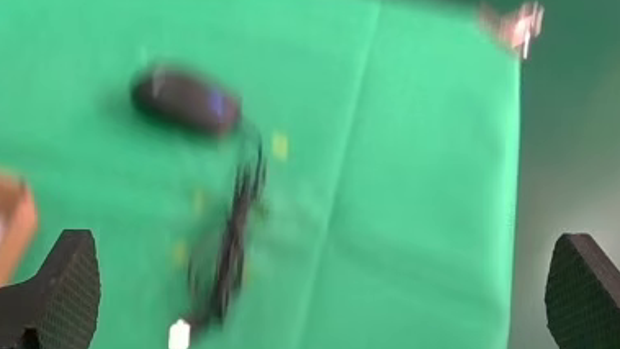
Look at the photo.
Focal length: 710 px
<question>Would pulling the mouse to the left bring it closer to the centre of the photo?</question>
<answer>No.</answer>
<question>Would turning the camera to the left make the mouse drift toward the edge of the frame?</question>
<answer>No.</answer>
